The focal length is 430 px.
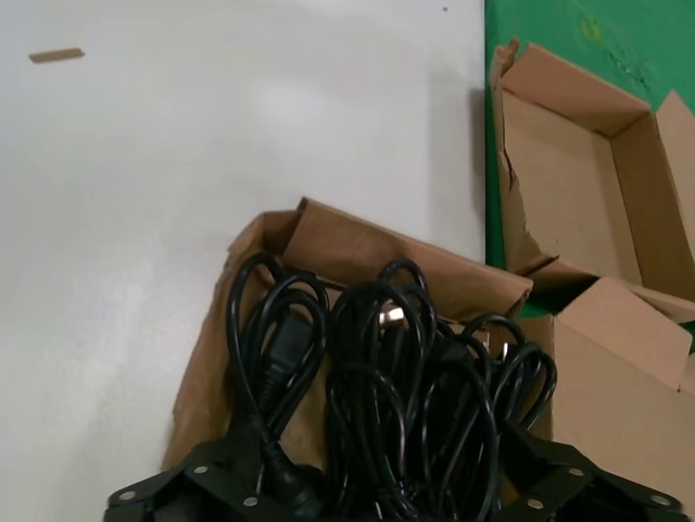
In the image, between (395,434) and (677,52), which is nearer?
(395,434)

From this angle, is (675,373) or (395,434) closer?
(395,434)

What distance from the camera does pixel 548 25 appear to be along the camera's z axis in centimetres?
55.9

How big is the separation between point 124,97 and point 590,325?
1.282ft

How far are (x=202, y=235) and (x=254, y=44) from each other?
193 millimetres

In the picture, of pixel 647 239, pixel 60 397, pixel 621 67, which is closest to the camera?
pixel 60 397

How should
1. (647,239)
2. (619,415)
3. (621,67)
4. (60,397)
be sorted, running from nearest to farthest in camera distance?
(60,397) < (619,415) < (647,239) < (621,67)

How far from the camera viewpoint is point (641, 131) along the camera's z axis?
1.548ft

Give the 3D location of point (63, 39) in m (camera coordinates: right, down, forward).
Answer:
(-0.210, -0.164, 0.308)

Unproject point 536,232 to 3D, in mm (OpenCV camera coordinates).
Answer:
(175, -29, 396)

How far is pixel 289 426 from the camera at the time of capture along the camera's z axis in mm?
255

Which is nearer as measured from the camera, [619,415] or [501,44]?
[619,415]

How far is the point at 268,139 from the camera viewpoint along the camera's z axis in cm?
33.7

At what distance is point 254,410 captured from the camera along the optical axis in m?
0.224

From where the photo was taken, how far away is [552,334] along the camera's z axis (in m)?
0.307

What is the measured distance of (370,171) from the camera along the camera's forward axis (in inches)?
14.16

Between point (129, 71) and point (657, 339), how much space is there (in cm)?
47.4

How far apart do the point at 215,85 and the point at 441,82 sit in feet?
0.755

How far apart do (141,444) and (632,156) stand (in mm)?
542

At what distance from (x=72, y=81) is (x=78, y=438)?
0.240 meters

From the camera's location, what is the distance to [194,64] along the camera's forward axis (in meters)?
0.340

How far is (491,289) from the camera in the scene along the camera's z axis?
0.299m

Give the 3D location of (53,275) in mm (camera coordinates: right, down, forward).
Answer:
(-173, 7, 246)
